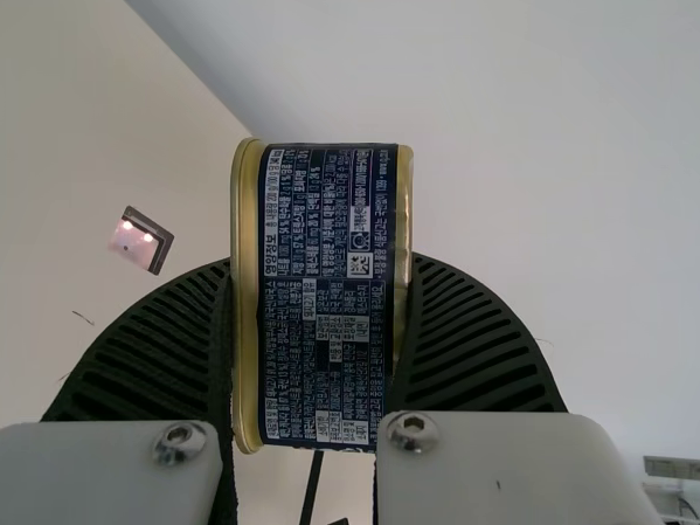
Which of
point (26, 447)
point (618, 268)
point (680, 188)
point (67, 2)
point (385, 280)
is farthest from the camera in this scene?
point (618, 268)

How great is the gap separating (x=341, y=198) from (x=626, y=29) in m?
0.502

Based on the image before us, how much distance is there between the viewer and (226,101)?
0.633 m

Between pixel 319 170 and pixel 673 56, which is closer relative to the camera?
pixel 319 170

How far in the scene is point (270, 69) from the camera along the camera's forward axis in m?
0.577

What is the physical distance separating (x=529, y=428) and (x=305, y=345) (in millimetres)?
64

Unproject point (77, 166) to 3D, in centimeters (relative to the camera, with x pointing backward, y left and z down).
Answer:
(-43.8, 26.2, -9.2)

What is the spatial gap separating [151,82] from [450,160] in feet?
1.329

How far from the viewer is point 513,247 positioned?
798 mm

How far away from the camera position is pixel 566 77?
0.517 m

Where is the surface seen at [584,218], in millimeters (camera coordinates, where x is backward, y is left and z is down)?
(-697, -365, -69)

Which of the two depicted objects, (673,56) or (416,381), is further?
(673,56)

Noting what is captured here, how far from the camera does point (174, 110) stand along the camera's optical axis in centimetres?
54.1

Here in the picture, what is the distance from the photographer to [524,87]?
0.540m

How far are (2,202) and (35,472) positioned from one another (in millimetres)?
414

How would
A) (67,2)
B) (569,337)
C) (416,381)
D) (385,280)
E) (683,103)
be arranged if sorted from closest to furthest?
(416,381) → (385,280) → (67,2) → (683,103) → (569,337)

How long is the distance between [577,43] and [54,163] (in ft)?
1.780

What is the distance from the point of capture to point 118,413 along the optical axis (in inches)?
3.09

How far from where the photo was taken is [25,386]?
387 millimetres

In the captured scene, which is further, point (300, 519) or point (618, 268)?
point (618, 268)

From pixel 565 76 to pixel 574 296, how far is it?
1.663ft

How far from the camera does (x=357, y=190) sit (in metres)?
0.114

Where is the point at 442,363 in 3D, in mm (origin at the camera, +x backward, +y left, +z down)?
(-90, -18, 20)
